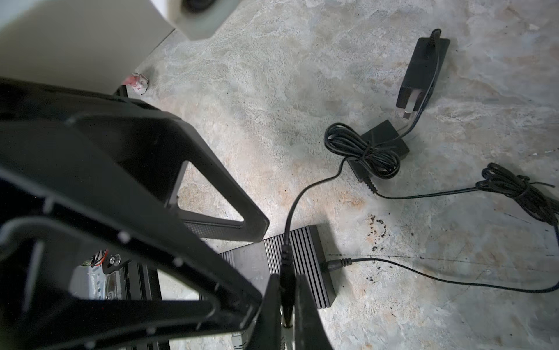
1. What distance is the plug at pixel column 286, row 262 from the camera at?
roughly 94 mm
2. How do the point at column 387, row 264 and the point at column 165, row 141 compare, which is closer to the camera?
the point at column 165, row 141
3. I need to know: is the switch box at pixel column 305, row 251 over 280 mm from the camera?
nope
4. Measure the point at column 265, row 98 to the plug at pixel column 286, row 262, straight line.
roughly 226 mm
5. distance camera the point at column 506, row 303
roughly 148 mm
6. What's the as-the-crow-flies distance from the point at column 387, row 264 to the switch box at pixel column 305, row 251?
roughly 76 mm
7. What's the z-distance of the point at column 265, row 98 from the camera?
roughly 273 mm
8. I need the actual distance from the point at column 152, row 124 to the point at column 390, row 190, not the on-screen one.
roughly 196 mm
